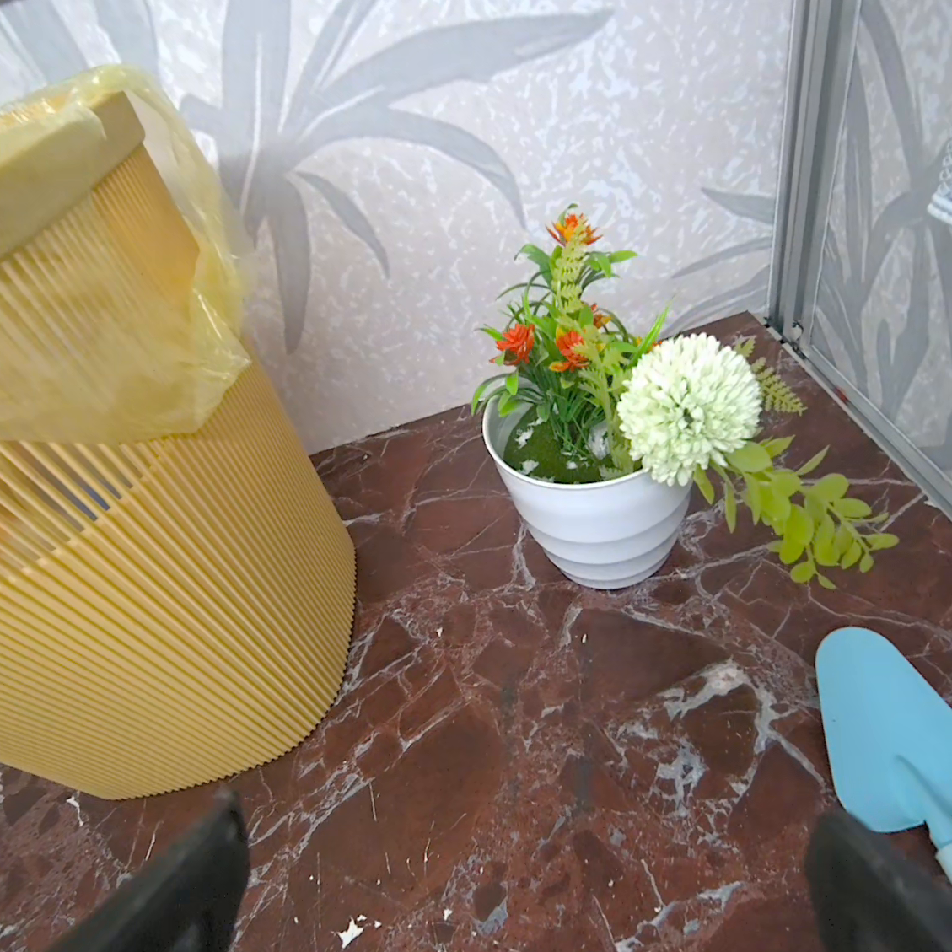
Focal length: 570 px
- How far do the arm's fingertips sit from the yellow bin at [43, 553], in centimeters? Answer in a sentence.
- Measured at the fingertips, my distance to the yellow bin is 21.9 cm.
- How far do the arm's fingertips sit from the flower pot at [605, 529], in centimeters? Answer in a sentence.
- Measured at the fingertips, my distance to the flower pot is 23.5 cm.
